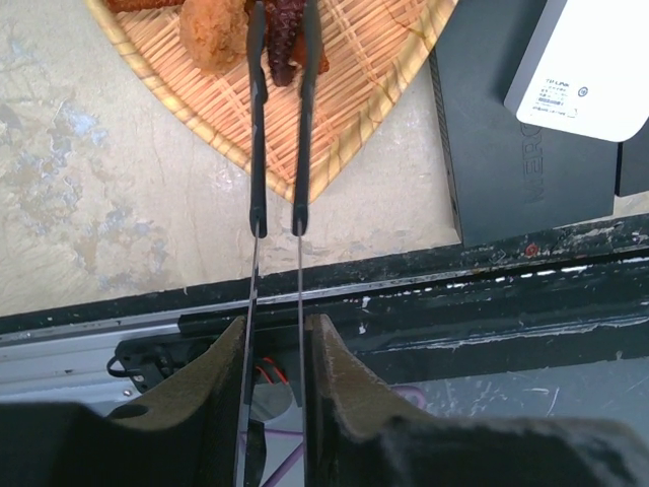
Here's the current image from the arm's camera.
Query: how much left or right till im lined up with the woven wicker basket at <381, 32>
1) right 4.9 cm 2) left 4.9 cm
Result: 1
